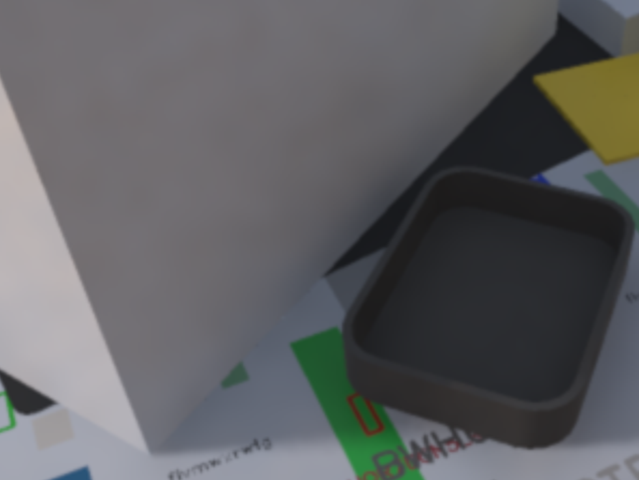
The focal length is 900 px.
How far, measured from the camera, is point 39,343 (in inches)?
14.90

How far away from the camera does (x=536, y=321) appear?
0.416 meters

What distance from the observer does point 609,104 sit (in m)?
0.539

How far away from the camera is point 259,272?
0.406m

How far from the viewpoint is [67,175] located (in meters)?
0.295

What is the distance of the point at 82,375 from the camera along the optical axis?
373mm
